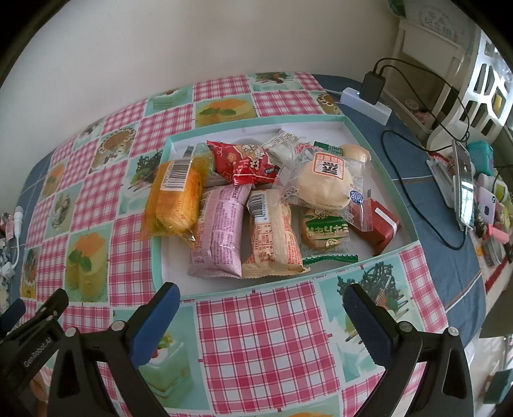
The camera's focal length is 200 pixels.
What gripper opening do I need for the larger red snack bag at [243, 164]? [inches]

About 2.7in across.

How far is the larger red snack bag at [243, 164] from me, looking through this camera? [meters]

Roughly 0.189m from the viewpoint.

